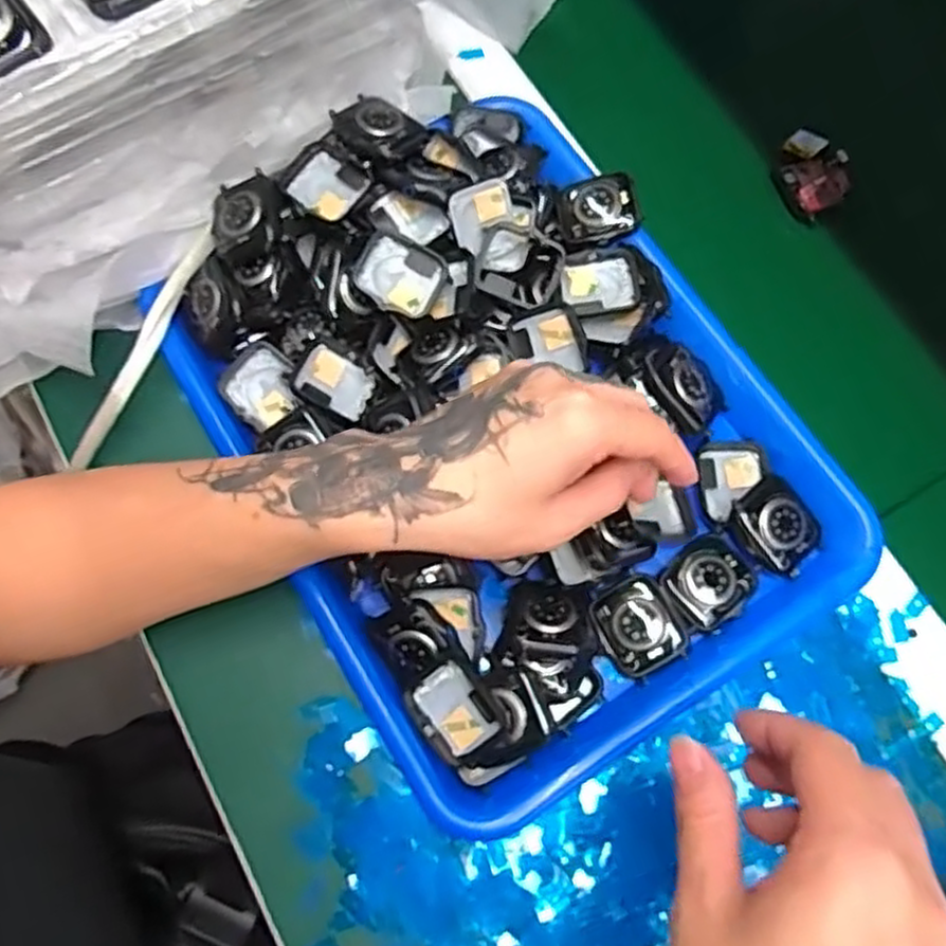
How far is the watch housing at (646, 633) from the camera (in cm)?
37.3
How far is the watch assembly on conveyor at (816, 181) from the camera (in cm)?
47.5
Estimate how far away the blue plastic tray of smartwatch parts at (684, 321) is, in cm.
39.7
